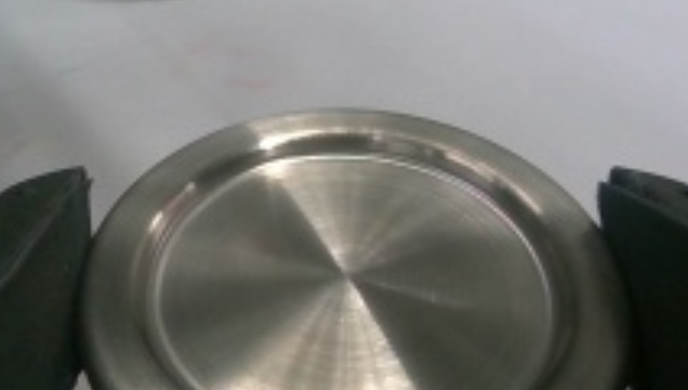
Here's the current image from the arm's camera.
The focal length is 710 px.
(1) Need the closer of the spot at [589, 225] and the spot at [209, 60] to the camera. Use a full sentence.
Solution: Between the spot at [589, 225] and the spot at [209, 60], the one that comes first in depth is the spot at [589, 225].
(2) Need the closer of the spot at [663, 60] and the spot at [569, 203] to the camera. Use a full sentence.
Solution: Between the spot at [663, 60] and the spot at [569, 203], the one that comes first in depth is the spot at [569, 203].
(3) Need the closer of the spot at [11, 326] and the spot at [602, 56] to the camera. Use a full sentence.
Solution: Between the spot at [11, 326] and the spot at [602, 56], the one that comes first in depth is the spot at [11, 326].
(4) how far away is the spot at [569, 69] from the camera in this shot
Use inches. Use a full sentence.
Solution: The z-distance from the camera to the spot at [569, 69] is 13 in.
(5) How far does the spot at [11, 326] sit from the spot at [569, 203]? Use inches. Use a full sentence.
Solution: A straight line from the spot at [569, 203] to the spot at [11, 326] would be 3 in long.
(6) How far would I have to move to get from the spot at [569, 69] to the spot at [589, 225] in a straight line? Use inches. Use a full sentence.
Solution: Measured in 3D, the distance from the spot at [569, 69] to the spot at [589, 225] is 10 in.
